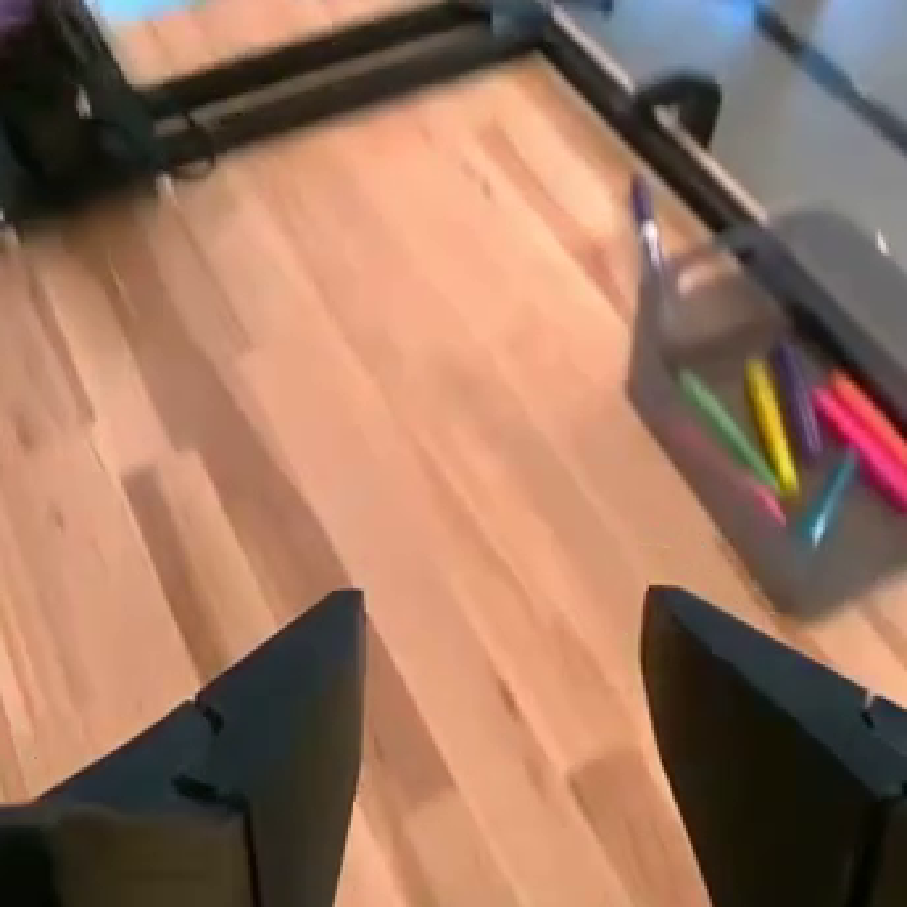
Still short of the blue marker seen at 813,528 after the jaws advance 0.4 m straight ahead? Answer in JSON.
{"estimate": false}

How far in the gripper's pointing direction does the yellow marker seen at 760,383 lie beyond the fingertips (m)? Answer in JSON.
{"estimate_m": 0.386}

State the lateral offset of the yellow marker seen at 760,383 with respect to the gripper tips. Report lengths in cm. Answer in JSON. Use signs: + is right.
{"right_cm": 17.9}

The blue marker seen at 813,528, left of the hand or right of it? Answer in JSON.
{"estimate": "right"}

